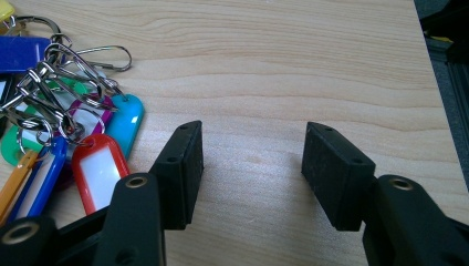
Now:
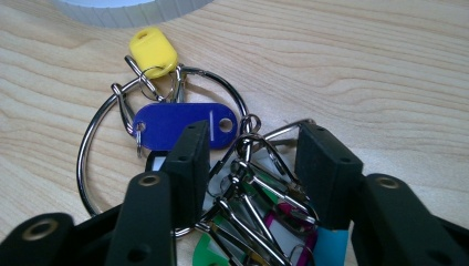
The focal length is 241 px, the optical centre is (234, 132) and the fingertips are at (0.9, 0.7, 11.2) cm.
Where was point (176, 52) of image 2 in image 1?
[10, 6]
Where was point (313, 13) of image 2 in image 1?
out of view
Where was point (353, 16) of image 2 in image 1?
out of view
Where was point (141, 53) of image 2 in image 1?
out of view
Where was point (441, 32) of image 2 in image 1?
out of view
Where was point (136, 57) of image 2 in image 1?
out of view
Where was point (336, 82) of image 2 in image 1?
[154, 22]
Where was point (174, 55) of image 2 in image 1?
[8, 8]
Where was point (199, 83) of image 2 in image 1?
[39, 33]
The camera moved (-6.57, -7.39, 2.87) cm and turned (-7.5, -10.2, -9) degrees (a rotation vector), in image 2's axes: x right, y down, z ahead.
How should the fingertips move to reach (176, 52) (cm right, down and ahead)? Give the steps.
Match in image 1: (10, 6)
Lens distortion: small
With the camera's turn undone = (10, 6) rotated by (7.5, 10.2, 9) degrees = (87, -47)
Shift in y = -47 - 52 = -99 px
Pixels from centre = -47 - 132 = -179 px
Depth = (focal length * move down - pixels from centre * move ahead) / shift = (241 * (-7.39) - (-179) * 2.87) / (-99) = (-1780.99 - (-513.73)) / (-99) = -1267.26 / (-99) = 12.8 cm
Right of the camera = (x - centre x) * depth / focal length = (176 - 234) * 12.8 / 241 = -3.1 cm
Down from the camera = (y - centre y) * depth / focal length = (52 - 132) * 12.8 / 241 = -4.2 cm
From the fingertips = (right, down, depth) - fingertips = (-3.1, -4.2, 12.8) - (0.9, 0.7, 11.2) = (-4.0, -4.9, 1.6) cm
Is that point where the fingertips would close? no
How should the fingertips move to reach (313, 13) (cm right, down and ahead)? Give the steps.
Match in image 1: out of view, so can't triangulate
Estimated depth ≈ 14.6 cm
Right of the camera = (x - centre x) * depth / focal length = (313 - 234) * 14.6 / 241 = 4.8 cm
Down from the camera = (y - centre y) * depth / focal length = (13 - 132) * 14.6 / 241 = -7.2 cm
From the fingertips = (right, down, depth) - fingertips = (4.8, -7.2, 14.6) - (0.9, 0.7, 11.2) = (3.9, -7.9, 3.4) cm
Is that point where the fingertips would close? no
